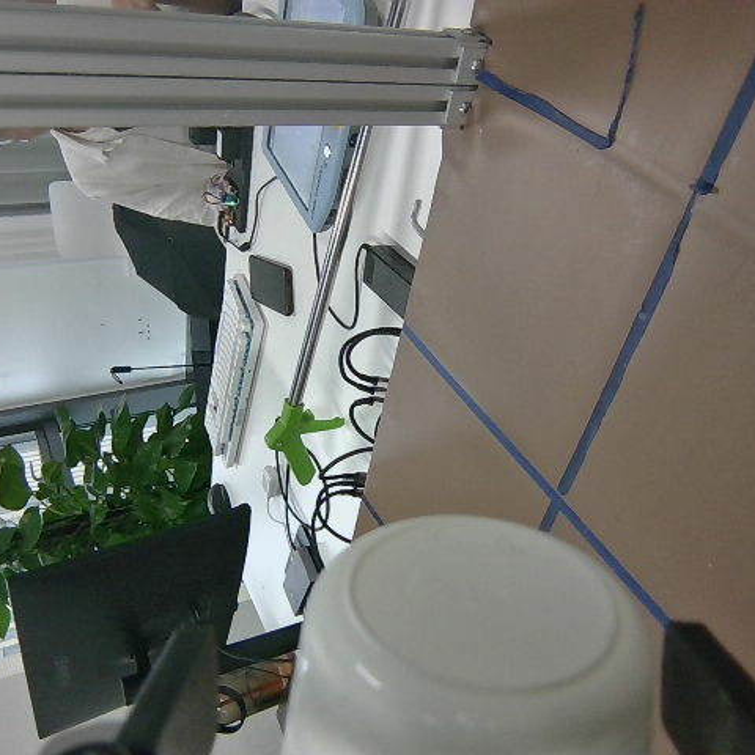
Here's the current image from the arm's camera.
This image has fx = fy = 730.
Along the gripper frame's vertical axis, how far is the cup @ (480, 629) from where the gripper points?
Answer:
Up: 2.6 cm.
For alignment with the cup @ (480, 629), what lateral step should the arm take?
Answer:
Right: 0.3 cm.
